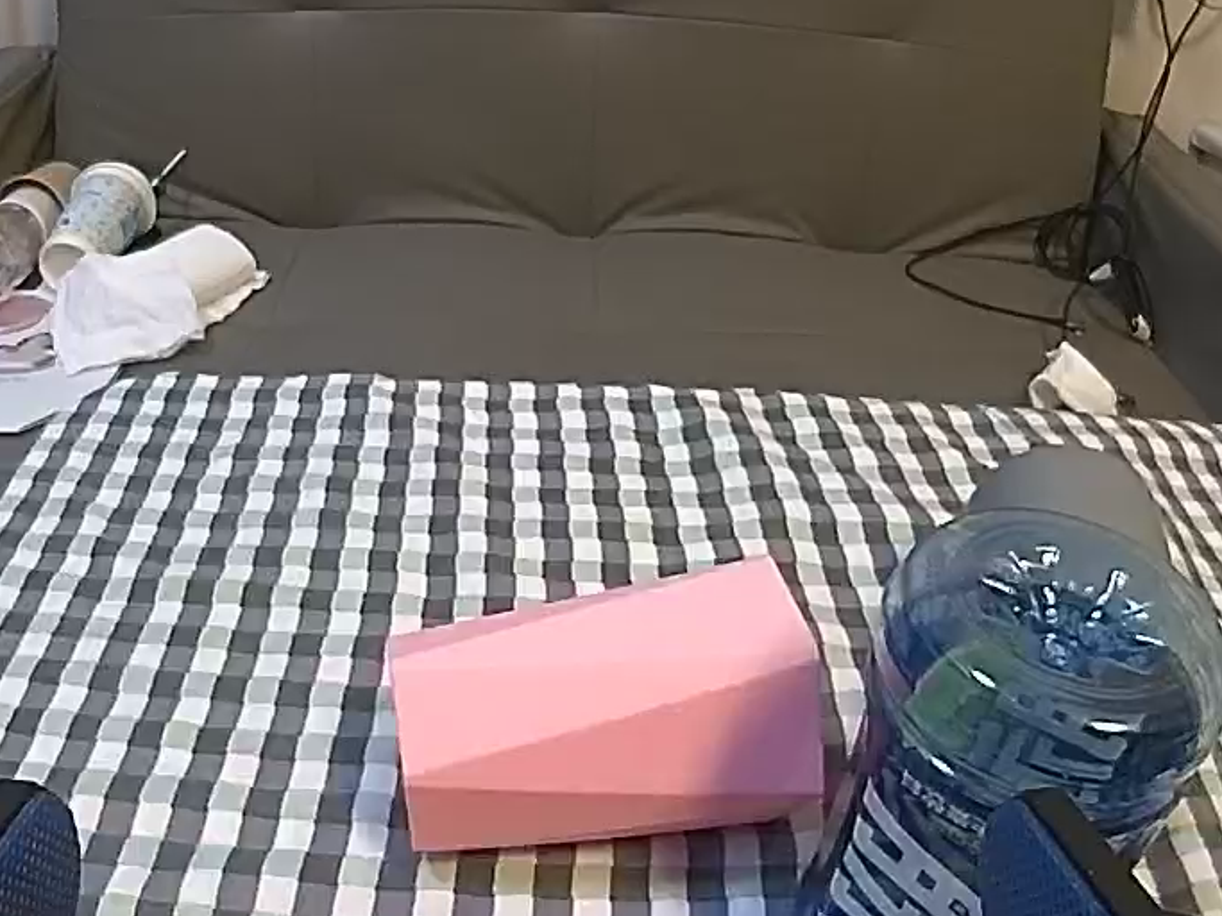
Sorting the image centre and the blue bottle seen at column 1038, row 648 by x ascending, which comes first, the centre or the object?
the centre

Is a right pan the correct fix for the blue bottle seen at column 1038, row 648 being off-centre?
yes

